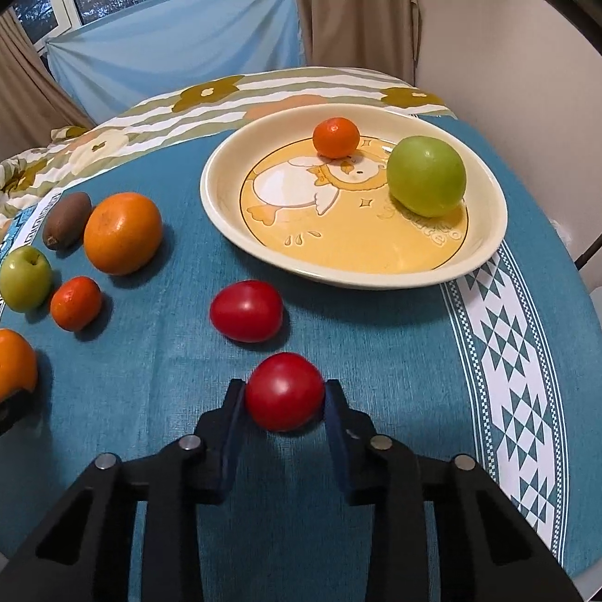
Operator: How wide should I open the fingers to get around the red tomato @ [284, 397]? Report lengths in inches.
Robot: I'd put it at 1.2 in.
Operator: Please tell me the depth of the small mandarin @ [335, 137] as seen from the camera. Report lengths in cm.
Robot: 17.6 cm.
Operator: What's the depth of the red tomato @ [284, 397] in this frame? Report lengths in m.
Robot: About 0.103 m from the camera.
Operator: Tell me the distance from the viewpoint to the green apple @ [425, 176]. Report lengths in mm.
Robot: About 132 mm from the camera.
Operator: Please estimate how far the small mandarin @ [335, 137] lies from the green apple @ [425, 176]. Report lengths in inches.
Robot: Around 3.1 in.
